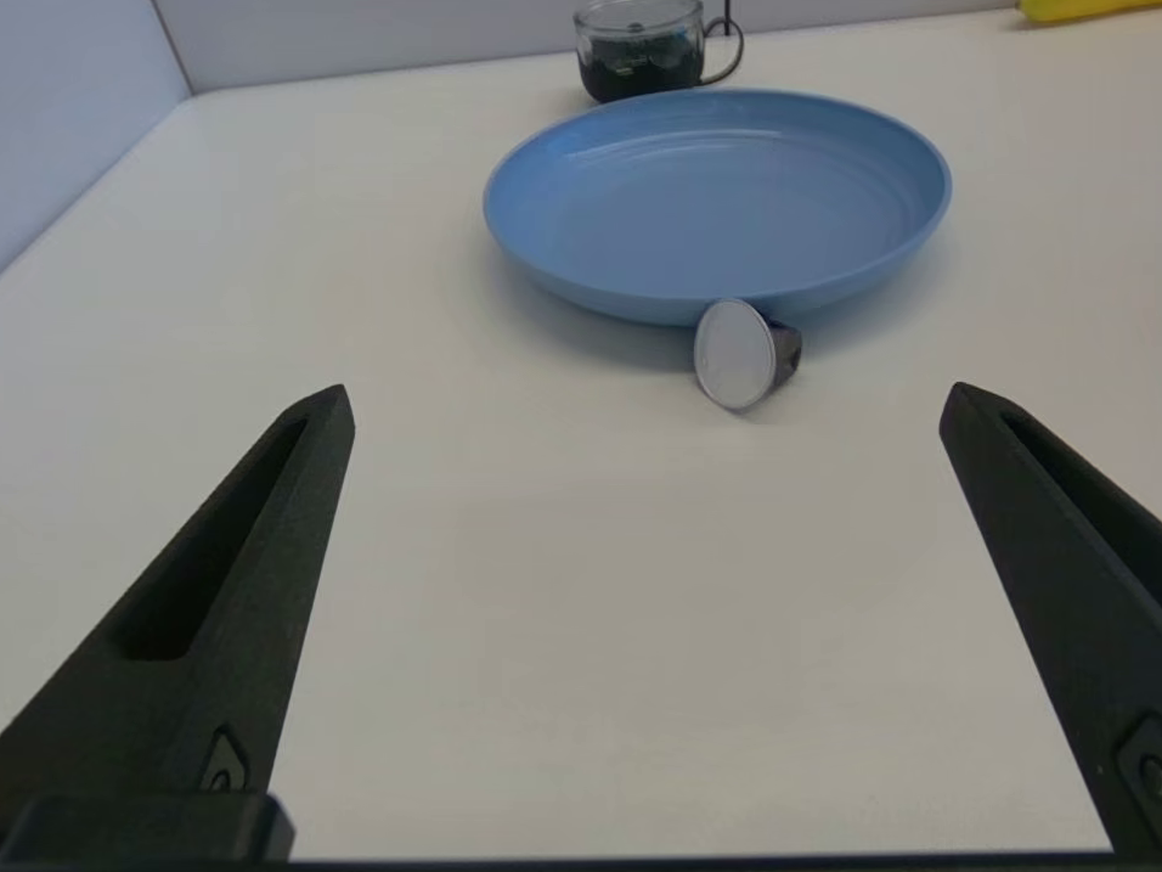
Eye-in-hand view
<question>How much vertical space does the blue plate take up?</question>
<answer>around 1.1 inches</answer>
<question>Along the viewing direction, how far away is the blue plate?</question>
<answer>around 14.8 inches</answer>
